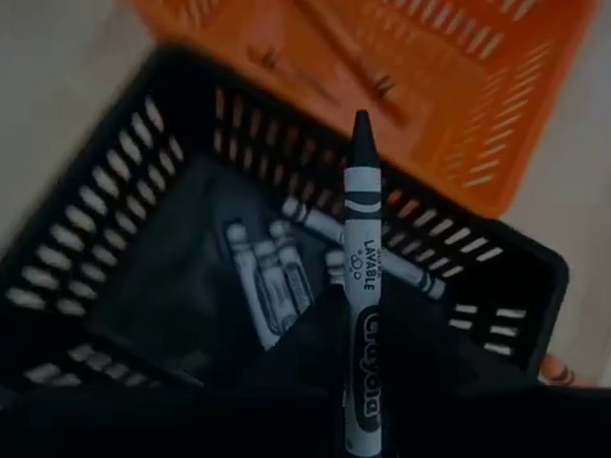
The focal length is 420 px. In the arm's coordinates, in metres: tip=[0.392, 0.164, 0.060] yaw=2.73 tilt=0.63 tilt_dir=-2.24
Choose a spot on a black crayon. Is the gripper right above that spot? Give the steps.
Black crayon: at (363, 229)
Where the gripper would land: (316, 313)
Error right in the picture ~ -0.005 m, after correcting for the viewing angle (in raw pixels, the point is right of the landing spot)
Error up in the picture ~ 0.014 m
Picture right, in the arm's axes = (cos(yaw), sin(yaw)) = (cos(2.73), sin(2.73)) = (-0.916, 0.400)
Picture up, in the arm's axes = (-sin(yaw), cos(yaw)) = (-0.400, -0.916)
Move = error right * picture right + error up * picture up = -0.005 * (-0.916, 0.400) + 0.014 * (-0.400, -0.916) = (-0.001, -0.015) m
Target = tip + move = (0.392, 0.164) + (-0.001, -0.015) = (0.391, 0.149) m
Length of the move = sqrt((-0.001)**2 + (-0.015)**2) = 0.015 m
Lined up (within 0.02 m)? 0.015 < 0.02, so yes
